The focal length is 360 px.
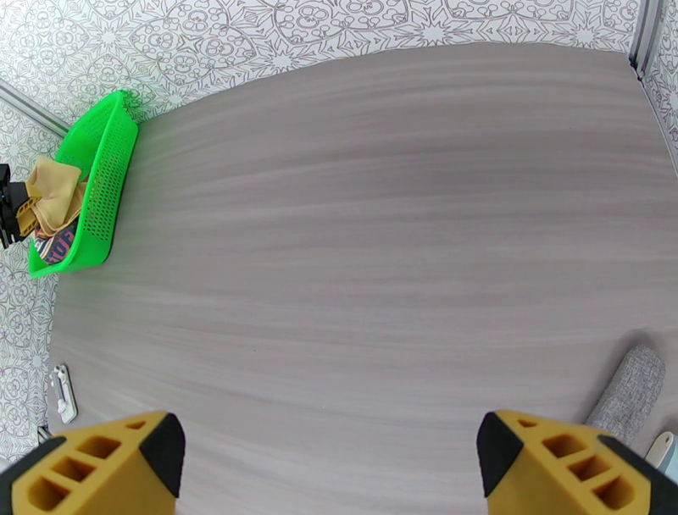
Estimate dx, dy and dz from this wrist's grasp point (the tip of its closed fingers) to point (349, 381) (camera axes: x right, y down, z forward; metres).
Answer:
(0.010, 0.068, 0.246)

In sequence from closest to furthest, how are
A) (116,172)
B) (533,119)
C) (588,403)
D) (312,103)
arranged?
(588,403) → (533,119) → (312,103) → (116,172)

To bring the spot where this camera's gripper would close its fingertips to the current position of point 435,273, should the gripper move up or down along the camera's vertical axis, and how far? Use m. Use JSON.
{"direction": "up", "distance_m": 0.038}

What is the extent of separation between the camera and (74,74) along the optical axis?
0.480 metres

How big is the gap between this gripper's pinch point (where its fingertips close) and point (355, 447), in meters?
0.260

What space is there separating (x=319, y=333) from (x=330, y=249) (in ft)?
0.294

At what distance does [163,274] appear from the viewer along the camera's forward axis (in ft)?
1.531

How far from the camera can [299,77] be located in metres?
0.487

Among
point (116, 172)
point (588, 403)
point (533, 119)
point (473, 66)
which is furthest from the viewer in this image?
point (116, 172)

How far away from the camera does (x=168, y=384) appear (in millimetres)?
412

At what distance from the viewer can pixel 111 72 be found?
0.497 metres

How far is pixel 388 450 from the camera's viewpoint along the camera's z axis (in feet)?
0.990

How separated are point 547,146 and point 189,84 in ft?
1.937

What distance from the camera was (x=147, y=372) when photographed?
0.432 m

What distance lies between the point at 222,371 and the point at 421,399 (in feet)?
0.746

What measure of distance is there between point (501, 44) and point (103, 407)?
82.6 centimetres

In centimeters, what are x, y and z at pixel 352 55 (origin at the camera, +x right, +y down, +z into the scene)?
(2.3, -31.9, 48.4)

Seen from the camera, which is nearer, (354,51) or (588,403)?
(588,403)

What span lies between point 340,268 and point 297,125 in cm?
21.4

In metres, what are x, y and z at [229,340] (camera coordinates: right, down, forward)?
(-0.126, 0.093, 0.397)

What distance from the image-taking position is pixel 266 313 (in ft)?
1.278

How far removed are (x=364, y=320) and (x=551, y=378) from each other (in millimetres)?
194

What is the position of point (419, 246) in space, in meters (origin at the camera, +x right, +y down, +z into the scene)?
(0.082, -0.015, 0.351)

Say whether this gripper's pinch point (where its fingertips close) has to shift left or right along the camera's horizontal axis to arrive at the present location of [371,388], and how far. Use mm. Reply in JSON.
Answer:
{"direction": "right", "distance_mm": 31}

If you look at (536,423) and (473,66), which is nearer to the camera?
(536,423)

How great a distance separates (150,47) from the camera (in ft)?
1.487

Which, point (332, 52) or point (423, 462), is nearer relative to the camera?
point (423, 462)
